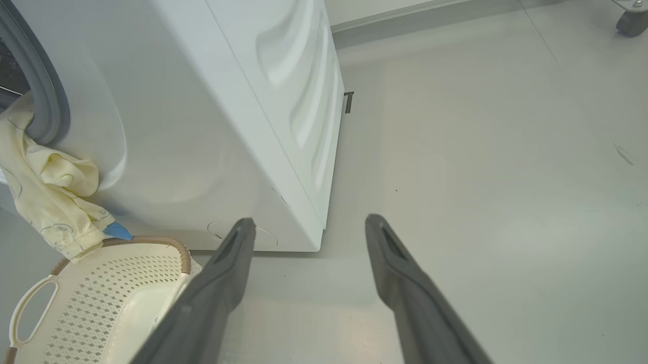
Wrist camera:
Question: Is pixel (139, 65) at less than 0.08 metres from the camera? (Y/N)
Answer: N

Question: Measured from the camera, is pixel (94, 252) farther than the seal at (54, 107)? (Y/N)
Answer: Y

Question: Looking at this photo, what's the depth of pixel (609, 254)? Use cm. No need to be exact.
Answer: 34 centimetres

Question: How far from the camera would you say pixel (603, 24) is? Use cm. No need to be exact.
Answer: 57 centimetres

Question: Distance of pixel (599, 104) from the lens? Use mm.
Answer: 469 millimetres

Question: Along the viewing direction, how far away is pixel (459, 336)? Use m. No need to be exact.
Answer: 0.06 metres

